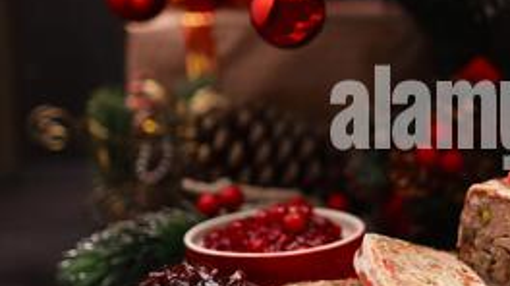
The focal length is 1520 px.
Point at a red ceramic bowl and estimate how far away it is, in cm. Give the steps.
Pixel: (283, 261)
Edges: (188, 254), (354, 254)
Apparent span = 354 − 188 = 166 px
Actual span ≈ 9.5 cm
Distance from the camera = focal length × actual span / apparent span = 1520 × 9.5 / 166 = 87.0 cm
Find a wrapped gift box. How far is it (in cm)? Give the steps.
Pixel: (286, 68)
Edges: (128, 60), (425, 53)
Apparent span = √((425 − 128)² + (60 − 53)²) = 297 px
Actual span ≈ 21.6 cm
Distance from the camera = focal length × actual span / apparent span = 1520 × 21.6 / 297 = 110.5 cm
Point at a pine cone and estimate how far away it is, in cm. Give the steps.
Pixel: (261, 149)
Edges: (186, 136), (340, 165)
Apparent span = √((340 − 186)² + (165 − 136)²) = 157 px
Actual span ≈ 10.6 cm
Distance from the camera = focal length × actual span / apparent span = 1520 × 10.6 / 157 = 102.6 cm
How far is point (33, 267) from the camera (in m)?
0.99
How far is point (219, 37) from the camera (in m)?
1.10
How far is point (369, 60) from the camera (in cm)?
110.6
